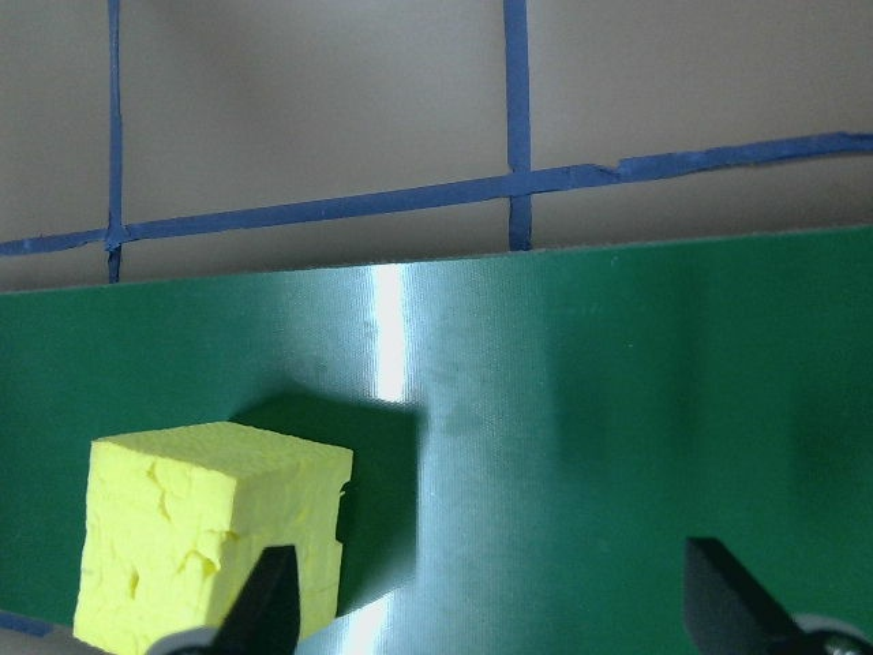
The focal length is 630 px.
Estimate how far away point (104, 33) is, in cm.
36.9
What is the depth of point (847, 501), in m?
0.166
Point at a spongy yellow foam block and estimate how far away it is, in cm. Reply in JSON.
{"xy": [186, 501], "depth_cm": 18.3}
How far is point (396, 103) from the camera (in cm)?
29.4
